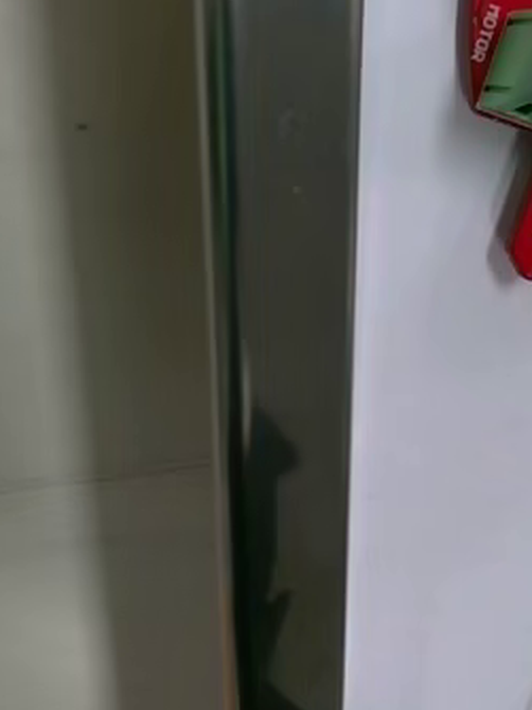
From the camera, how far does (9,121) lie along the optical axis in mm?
91

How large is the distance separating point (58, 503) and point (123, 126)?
0.05 metres

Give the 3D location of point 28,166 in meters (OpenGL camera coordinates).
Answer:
(-0.026, 0.020, -0.093)

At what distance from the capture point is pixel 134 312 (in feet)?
0.34

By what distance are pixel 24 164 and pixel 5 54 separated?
0.01 m

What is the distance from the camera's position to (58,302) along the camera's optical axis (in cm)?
9.9

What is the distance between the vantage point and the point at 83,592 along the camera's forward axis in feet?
0.37

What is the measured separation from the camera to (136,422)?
0.354ft

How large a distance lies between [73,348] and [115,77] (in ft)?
0.10

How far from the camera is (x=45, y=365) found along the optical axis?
101 mm

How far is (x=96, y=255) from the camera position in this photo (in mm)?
99

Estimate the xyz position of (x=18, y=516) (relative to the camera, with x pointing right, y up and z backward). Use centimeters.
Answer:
(-3.2, -2.1, -10.6)

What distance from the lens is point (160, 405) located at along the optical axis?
10.8cm

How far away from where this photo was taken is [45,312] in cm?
9.9

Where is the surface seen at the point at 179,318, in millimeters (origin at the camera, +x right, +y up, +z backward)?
(-11, 4, -105)
